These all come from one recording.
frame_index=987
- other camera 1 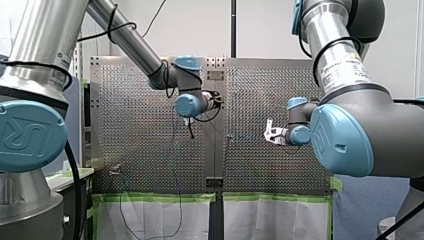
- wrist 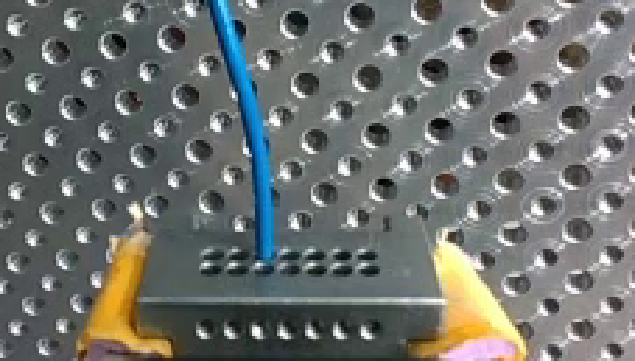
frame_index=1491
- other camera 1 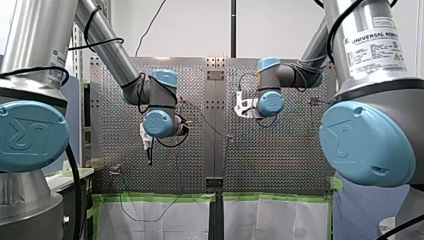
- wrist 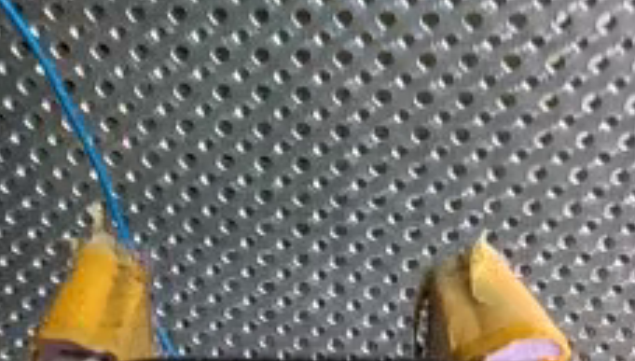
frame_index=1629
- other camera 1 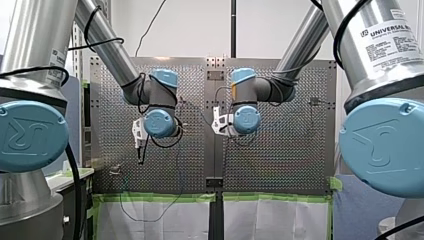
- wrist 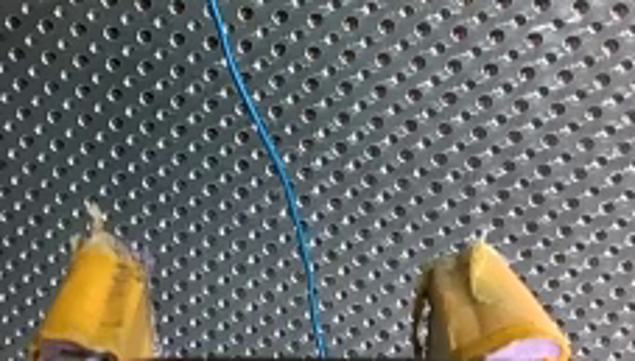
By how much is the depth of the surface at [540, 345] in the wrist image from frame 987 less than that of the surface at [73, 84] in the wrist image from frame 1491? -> 116mm
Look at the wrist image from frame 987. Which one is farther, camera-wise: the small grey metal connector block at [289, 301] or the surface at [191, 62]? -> the surface at [191, 62]
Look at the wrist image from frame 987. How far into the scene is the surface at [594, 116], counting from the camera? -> 260mm
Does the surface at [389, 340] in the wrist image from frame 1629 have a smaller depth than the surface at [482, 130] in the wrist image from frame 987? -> no
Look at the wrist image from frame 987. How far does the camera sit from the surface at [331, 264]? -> 127mm
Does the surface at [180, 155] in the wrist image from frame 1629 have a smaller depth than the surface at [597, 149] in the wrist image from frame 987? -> no
